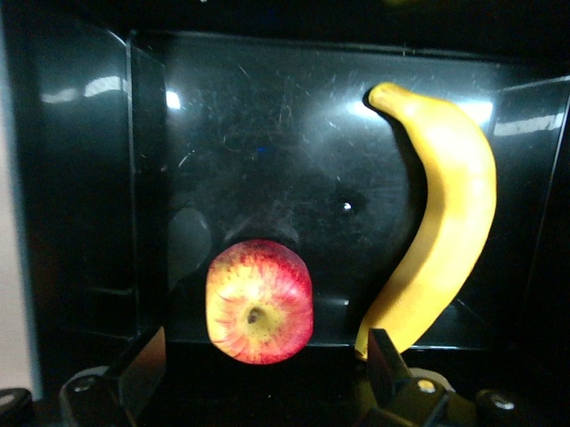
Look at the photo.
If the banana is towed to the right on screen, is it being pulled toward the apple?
no
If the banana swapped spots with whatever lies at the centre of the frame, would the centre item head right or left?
right
